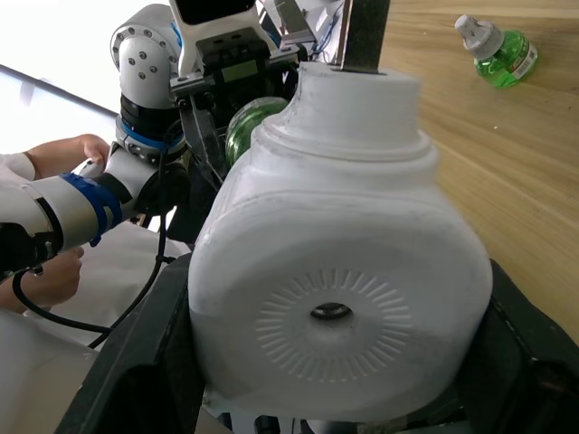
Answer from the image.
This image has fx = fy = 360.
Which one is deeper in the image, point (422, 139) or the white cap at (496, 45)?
white cap at (496, 45)
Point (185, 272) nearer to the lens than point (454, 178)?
yes
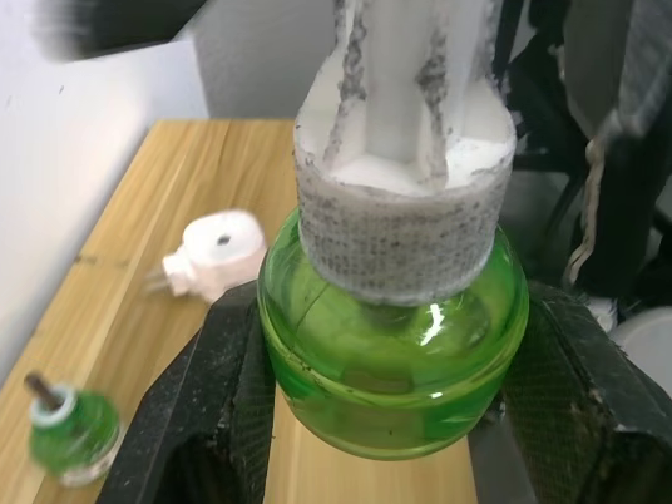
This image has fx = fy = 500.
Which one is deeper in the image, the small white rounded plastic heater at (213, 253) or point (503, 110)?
small white rounded plastic heater at (213, 253)
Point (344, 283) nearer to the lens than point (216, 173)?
yes
